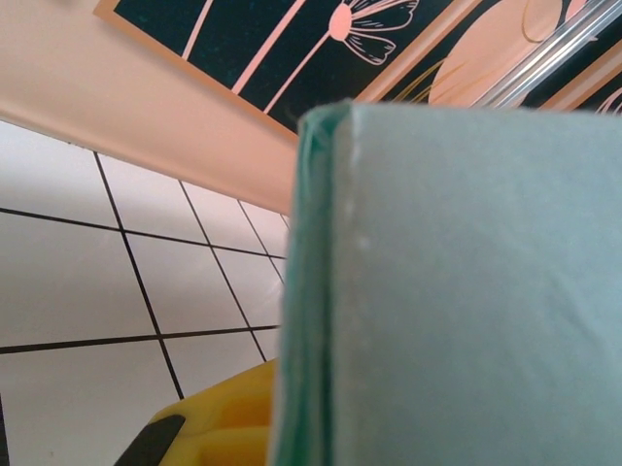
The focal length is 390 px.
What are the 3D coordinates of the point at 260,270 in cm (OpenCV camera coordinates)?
(-5.6, 4.1, 44.5)

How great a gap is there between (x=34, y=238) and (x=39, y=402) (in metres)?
0.111

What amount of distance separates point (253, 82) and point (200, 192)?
14.2 cm

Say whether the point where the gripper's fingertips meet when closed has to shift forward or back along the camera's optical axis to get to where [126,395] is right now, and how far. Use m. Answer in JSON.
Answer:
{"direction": "forward", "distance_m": 0.133}

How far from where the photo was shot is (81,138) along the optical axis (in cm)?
35.8

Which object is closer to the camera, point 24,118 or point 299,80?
point 24,118

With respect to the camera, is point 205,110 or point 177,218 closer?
point 177,218

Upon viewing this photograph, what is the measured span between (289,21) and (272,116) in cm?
11.8

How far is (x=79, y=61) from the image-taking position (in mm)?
325

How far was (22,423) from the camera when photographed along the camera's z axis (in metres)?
0.180

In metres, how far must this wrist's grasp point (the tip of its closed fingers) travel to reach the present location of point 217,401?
0.031

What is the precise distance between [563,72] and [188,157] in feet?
2.135

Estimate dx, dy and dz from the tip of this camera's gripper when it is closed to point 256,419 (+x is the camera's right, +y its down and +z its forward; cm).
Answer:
(-1.1, 0.1, -2.2)

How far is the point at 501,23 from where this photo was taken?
569 millimetres

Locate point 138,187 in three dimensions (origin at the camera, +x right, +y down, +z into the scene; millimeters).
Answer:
(-166, -46, 373)

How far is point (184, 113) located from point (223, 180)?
119 millimetres

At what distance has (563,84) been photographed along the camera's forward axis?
670mm

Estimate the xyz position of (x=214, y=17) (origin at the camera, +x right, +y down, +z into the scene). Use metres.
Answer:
(-0.089, -0.203, 0.356)

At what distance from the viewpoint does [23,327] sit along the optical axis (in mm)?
209

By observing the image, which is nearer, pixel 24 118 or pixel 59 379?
pixel 59 379

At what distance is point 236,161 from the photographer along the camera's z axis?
0.513 metres

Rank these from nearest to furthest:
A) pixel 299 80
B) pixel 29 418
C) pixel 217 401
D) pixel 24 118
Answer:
pixel 217 401
pixel 29 418
pixel 24 118
pixel 299 80

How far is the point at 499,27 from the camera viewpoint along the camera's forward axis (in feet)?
1.882

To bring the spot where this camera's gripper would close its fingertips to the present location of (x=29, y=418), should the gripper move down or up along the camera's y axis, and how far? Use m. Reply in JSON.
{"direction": "down", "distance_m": 0.054}

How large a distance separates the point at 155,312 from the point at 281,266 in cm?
21.9

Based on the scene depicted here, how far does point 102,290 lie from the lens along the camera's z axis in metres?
0.263

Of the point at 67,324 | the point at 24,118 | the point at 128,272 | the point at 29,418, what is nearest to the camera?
the point at 29,418
